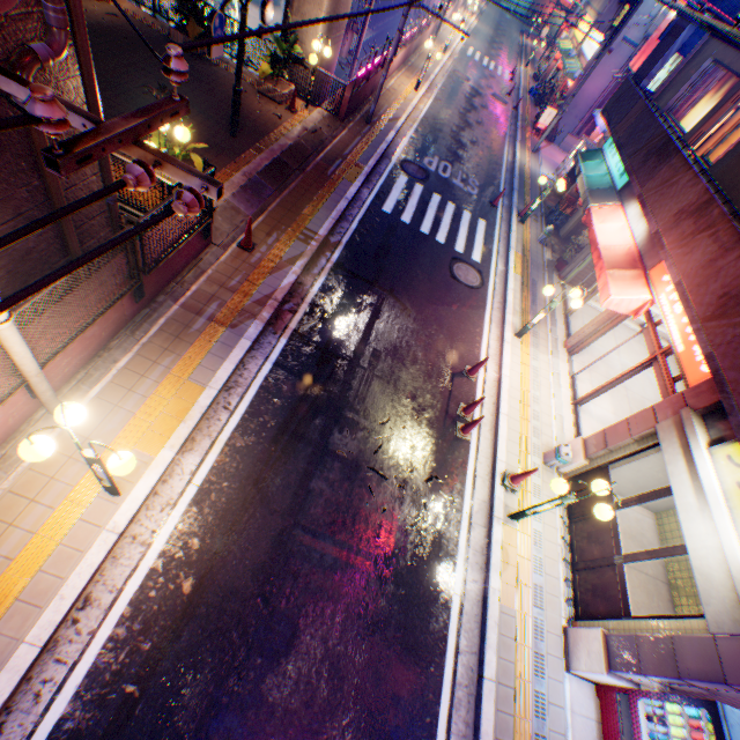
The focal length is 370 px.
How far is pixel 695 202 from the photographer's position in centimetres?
768

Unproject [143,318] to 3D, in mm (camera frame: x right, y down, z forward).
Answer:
(-4465, -1016, 7309)

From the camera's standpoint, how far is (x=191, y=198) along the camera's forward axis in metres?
2.01

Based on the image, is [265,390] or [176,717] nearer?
[176,717]

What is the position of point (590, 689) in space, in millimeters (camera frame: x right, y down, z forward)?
(3983, 5782, 6691)

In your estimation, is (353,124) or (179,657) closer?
(179,657)

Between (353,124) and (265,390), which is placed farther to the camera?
(353,124)

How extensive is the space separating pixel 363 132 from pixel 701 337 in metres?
14.5

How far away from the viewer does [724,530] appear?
17.7ft

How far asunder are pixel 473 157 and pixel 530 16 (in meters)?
59.9

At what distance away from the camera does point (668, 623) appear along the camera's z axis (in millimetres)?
5691

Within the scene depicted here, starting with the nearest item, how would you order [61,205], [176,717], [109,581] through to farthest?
[176,717] → [109,581] → [61,205]

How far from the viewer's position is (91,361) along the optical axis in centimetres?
652

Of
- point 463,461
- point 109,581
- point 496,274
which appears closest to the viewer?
point 109,581

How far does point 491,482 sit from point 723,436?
414 cm

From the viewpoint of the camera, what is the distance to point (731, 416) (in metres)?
5.23

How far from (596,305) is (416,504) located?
39.1ft

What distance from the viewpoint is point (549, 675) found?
6562 millimetres

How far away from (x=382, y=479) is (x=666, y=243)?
788cm

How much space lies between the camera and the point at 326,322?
9375 mm

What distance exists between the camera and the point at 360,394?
8555 millimetres

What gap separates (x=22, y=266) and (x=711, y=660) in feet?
38.9

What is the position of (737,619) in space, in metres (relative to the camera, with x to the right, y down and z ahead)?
(4.84, 3.29, 4.88)
